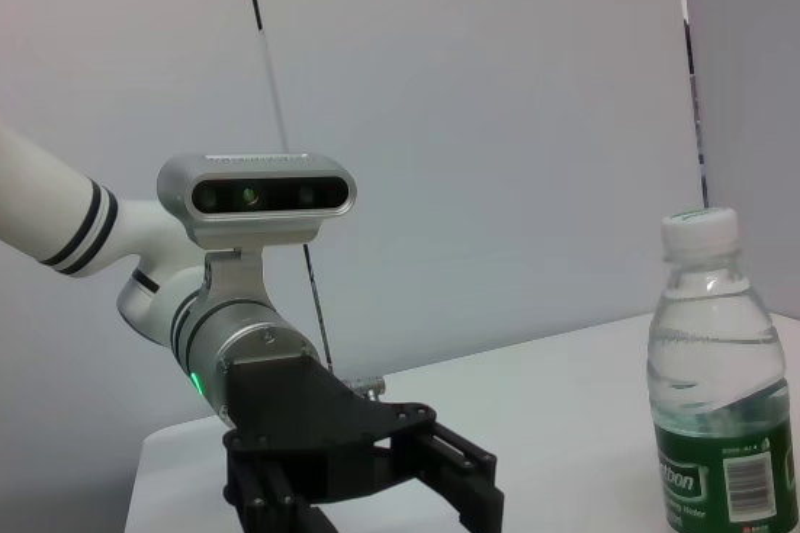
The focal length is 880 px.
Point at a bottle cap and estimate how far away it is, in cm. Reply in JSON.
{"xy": [699, 234], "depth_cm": 38.4}
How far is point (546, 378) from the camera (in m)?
0.778
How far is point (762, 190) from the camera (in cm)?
80.5
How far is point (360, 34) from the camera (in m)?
0.823
